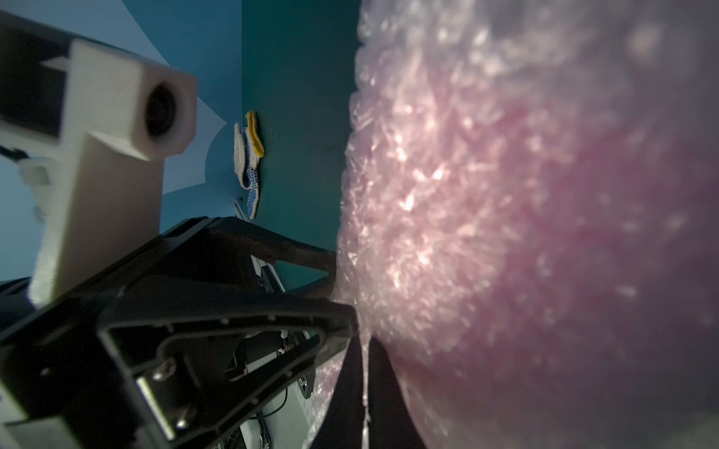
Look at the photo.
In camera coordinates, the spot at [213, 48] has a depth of 41.7 cm.
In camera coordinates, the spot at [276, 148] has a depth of 33.5 cm.
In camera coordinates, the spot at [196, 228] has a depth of 13.4 cm.
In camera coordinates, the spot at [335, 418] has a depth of 6.3 cm.
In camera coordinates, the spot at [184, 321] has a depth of 8.6 cm.
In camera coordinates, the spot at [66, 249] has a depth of 8.9 cm.
